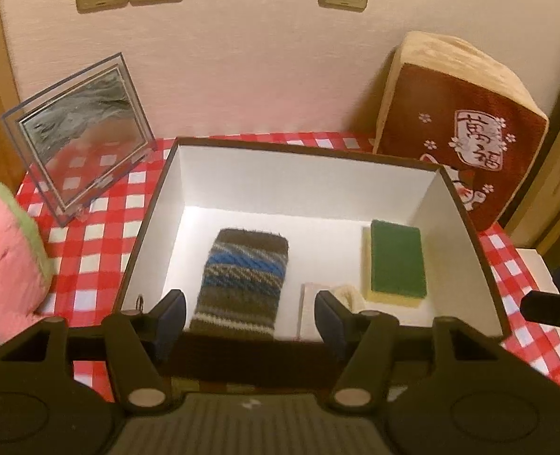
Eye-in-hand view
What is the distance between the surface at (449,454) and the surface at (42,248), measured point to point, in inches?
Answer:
Roughly 15.7 in in a straight line.
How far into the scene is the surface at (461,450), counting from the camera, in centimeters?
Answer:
4.4 cm.
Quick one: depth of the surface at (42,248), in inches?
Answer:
The surface at (42,248) sits about 12.7 in away.
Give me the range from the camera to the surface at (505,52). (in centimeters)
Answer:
That's 59.0 cm.
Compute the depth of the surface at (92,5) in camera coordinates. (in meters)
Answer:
The camera is 0.394 m from the surface at (92,5).
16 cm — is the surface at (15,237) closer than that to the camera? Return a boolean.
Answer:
false
